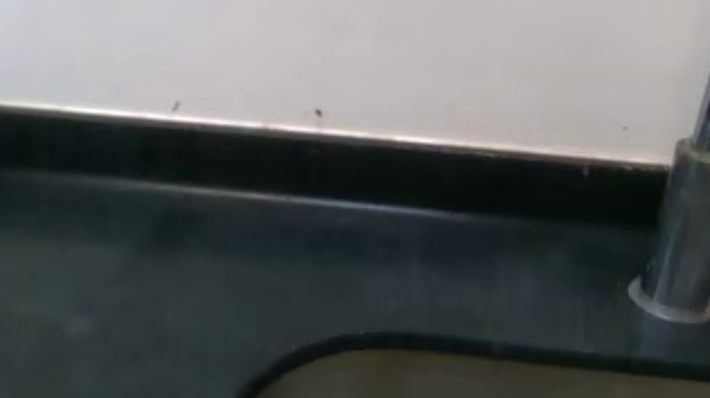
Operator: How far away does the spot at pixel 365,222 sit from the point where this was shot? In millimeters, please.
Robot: roughly 486 millimeters
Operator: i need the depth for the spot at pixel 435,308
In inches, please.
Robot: roughly 16 inches
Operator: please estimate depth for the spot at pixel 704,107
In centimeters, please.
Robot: roughly 38 centimeters
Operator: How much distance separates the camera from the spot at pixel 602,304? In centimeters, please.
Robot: roughly 41 centimeters
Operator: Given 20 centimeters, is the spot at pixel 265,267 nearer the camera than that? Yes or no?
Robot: no
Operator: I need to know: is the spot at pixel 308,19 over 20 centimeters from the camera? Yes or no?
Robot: yes
